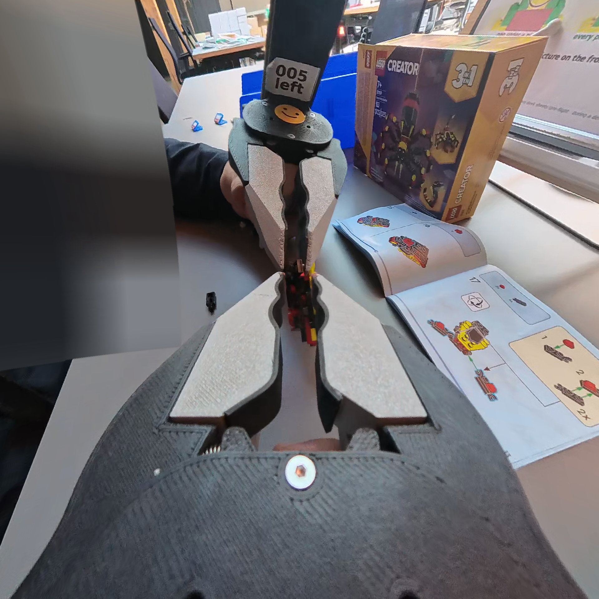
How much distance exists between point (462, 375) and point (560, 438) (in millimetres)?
54

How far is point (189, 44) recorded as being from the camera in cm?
296.5

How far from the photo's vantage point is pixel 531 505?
0.411 feet

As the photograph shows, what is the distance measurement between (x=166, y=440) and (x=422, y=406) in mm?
64

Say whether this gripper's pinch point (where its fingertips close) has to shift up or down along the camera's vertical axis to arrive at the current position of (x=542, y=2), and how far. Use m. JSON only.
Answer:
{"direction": "up", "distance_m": 0.250}

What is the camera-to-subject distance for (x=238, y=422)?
2.57 inches

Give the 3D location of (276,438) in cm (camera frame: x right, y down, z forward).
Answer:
(-1.4, 8.9, 16.1)

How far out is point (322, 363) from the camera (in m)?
0.08

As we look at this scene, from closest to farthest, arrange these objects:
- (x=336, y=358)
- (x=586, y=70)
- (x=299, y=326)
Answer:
(x=336, y=358) → (x=299, y=326) → (x=586, y=70)

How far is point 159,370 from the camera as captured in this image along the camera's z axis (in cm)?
7.6

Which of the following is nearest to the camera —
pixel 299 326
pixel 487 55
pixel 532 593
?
pixel 532 593

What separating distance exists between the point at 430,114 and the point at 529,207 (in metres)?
0.16

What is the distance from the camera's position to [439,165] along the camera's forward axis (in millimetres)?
246

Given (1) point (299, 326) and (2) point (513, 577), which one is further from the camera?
(1) point (299, 326)

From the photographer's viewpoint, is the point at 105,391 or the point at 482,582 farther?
the point at 105,391

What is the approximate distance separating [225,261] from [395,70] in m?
0.27

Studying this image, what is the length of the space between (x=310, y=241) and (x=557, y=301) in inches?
8.08

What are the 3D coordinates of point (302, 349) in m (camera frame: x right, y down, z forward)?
(0.002, 0.040, 0.201)

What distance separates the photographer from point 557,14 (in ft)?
0.71

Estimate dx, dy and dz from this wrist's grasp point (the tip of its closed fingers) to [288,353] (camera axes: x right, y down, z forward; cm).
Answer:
(-0.8, 5.7, 4.7)

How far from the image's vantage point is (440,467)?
0.05m

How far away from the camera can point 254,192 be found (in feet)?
0.54

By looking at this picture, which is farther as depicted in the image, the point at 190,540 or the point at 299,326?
the point at 299,326

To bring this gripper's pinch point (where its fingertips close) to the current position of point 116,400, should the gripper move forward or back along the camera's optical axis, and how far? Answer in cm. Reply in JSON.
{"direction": "forward", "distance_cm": 3.9}

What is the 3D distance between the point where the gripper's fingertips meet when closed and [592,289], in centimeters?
24.1

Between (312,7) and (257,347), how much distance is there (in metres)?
0.20

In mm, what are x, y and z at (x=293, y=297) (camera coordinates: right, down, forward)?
(-3, -1, 145)
